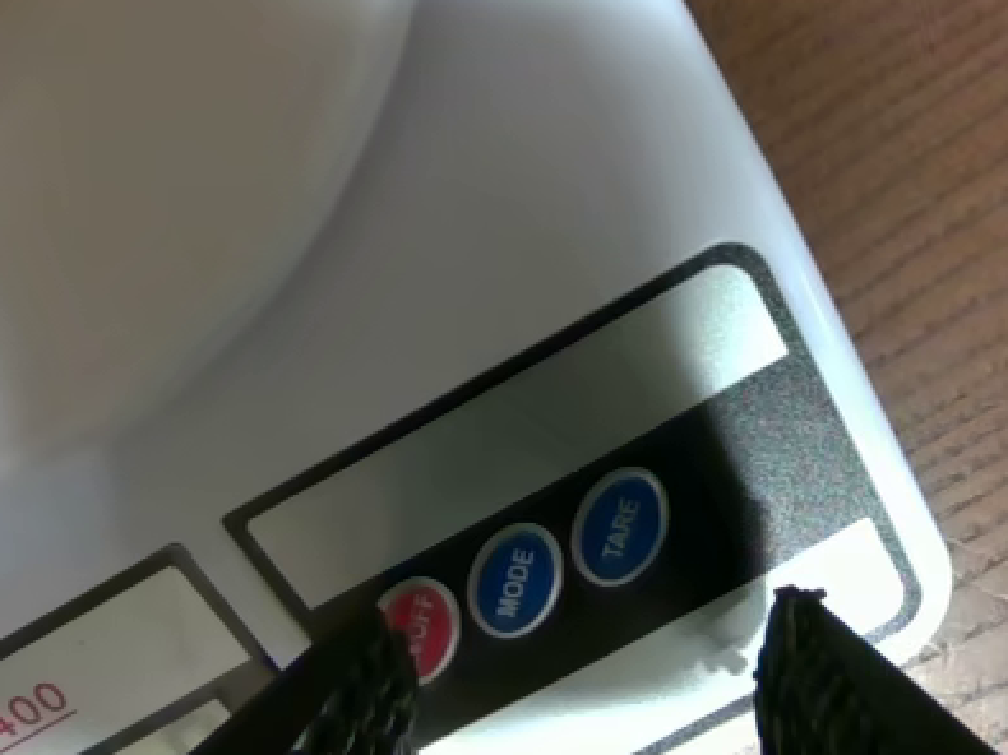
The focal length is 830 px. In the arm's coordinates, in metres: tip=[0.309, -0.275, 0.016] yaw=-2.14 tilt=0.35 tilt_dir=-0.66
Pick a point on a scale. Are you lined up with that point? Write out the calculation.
Scale: at (532, 434)
Going straight down, the gripper lands at: (575, 629)
Gap right in the picture ≈ -0.005 m
Gap up in the picture ≈ 0.025 m
Picture right, in the arm's axes = (cos(yaw), sin(yaw)) = (cos(-2.14), sin(-2.14)) = (-0.539, -0.842)
Picture up, in the arm's axes = (-sin(yaw), cos(yaw)) = (0.842, -0.539)
Move = gap right * picture right + gap up * picture up = -0.005 * (-0.539, -0.842) + 0.025 * (0.842, -0.539) = (0.024, -0.009) m
New position = tip + move = (0.309, -0.275) + (0.024, -0.009) = (0.333, -0.284) m
Distance to move = sqrt(0.024^2 + (-0.009)^2) = 0.026 m
Lined up (within 0.02 m)? 0.026 >= 0.02, so no
